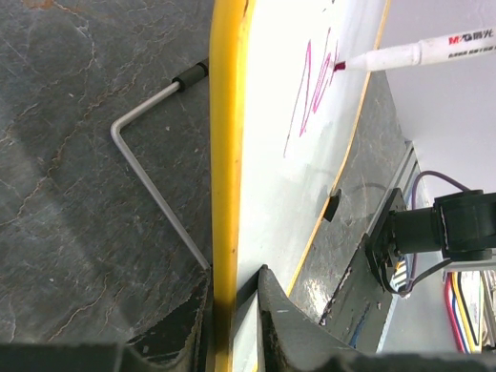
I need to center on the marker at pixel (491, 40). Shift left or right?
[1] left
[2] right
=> [2]
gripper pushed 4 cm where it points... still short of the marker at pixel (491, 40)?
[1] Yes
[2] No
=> [1]
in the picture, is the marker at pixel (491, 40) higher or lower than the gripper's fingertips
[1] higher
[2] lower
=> [1]
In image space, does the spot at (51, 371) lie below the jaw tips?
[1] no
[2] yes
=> [2]
